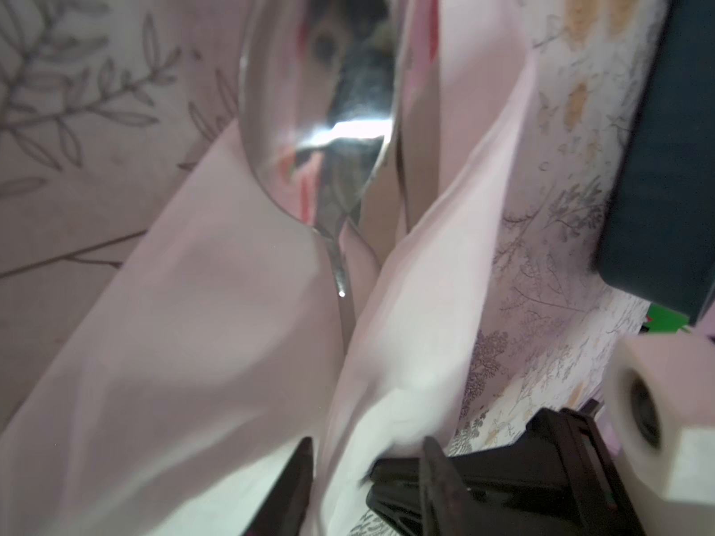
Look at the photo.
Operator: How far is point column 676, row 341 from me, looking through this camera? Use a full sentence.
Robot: Measured from the camera, point column 676, row 341 is 79 mm away.
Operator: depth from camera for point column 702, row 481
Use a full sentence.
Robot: Point column 702, row 481 is at a depth of 66 mm.
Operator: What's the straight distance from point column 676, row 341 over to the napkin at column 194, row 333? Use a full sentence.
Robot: Going straight from point column 676, row 341 to the napkin at column 194, row 333 covers 131 mm.
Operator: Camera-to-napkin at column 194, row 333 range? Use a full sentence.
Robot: The z-distance from the camera to the napkin at column 194, row 333 is 78 mm.
